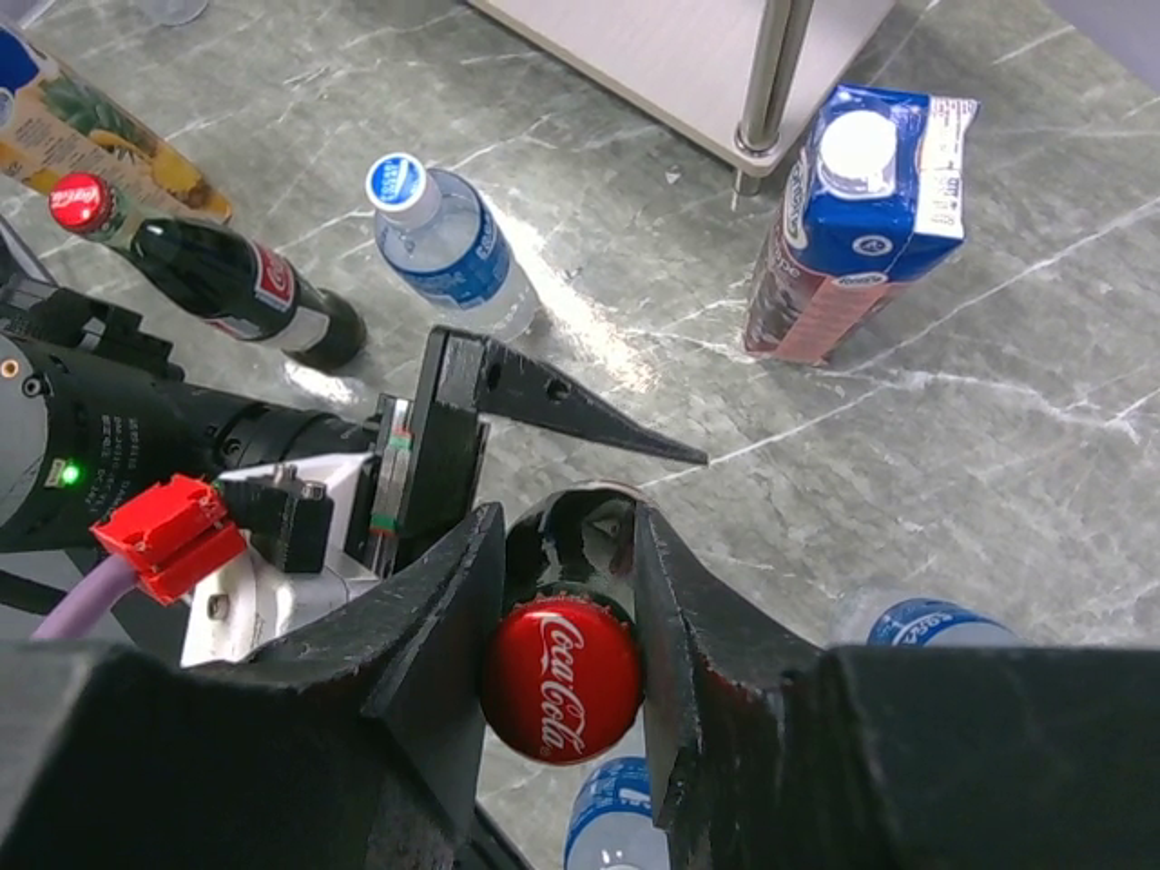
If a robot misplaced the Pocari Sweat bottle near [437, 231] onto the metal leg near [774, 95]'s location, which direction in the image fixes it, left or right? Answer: left
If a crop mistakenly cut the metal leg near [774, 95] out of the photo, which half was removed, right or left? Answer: right
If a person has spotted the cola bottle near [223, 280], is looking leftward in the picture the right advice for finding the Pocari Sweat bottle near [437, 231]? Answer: no
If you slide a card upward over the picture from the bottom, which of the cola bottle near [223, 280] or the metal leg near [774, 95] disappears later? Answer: the metal leg
